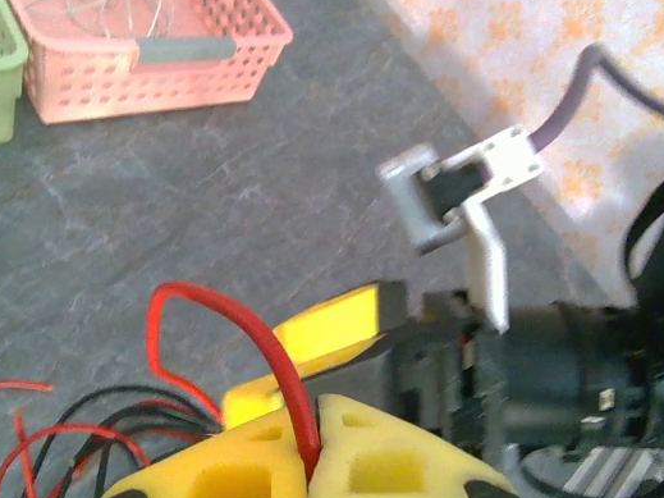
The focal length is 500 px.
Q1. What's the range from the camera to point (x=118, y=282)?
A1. Approx. 13.0 inches

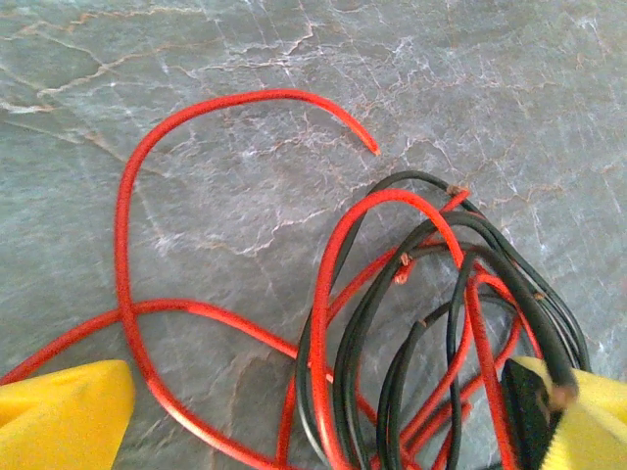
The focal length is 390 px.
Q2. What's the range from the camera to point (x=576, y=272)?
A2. Approx. 7.5 inches

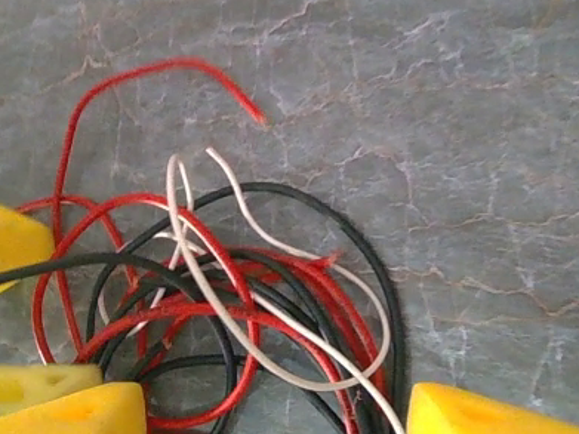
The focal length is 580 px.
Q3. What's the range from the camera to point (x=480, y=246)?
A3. Approx. 6.5 inches

